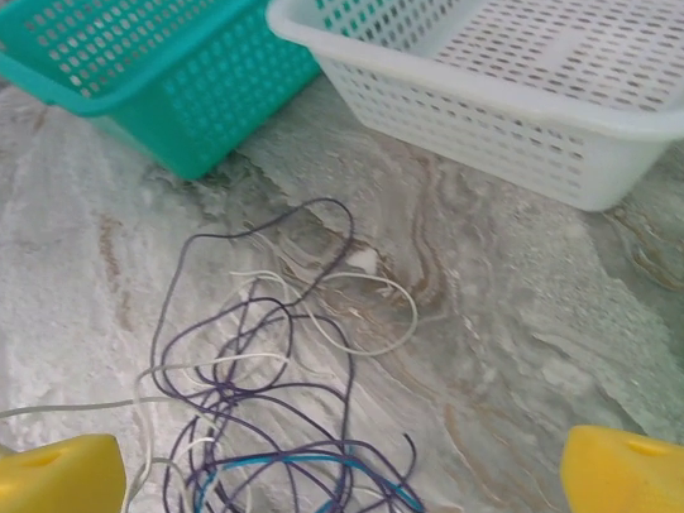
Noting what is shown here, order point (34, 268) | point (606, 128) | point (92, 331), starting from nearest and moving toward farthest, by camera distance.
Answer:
1. point (606, 128)
2. point (92, 331)
3. point (34, 268)

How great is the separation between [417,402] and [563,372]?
2.95 inches

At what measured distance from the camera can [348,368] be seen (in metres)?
0.28

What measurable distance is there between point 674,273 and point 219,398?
261 millimetres

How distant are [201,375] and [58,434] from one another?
94 mm

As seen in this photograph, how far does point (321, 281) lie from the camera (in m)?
0.31

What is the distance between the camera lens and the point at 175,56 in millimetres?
292

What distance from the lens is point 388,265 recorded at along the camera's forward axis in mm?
309

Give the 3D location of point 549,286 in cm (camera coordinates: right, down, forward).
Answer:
(11.6, 1.7, 27.7)

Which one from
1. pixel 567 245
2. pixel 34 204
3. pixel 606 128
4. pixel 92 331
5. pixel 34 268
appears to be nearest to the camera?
pixel 606 128

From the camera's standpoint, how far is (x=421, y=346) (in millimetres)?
274

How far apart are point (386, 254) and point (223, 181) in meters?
0.15

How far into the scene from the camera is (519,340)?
26.3 centimetres

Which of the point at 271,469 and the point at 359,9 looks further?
the point at 359,9

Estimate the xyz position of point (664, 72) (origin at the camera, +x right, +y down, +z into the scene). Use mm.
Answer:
(222, -127, 342)

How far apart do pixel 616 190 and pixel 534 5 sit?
23.7cm

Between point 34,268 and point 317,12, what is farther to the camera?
point 34,268

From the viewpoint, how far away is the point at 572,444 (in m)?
0.09

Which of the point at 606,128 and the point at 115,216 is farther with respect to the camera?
the point at 115,216

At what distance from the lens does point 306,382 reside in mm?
277

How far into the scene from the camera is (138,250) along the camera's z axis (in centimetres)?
36.8

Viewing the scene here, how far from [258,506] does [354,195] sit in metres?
0.21

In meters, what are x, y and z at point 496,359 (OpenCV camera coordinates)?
(0.081, 0.055, 0.260)
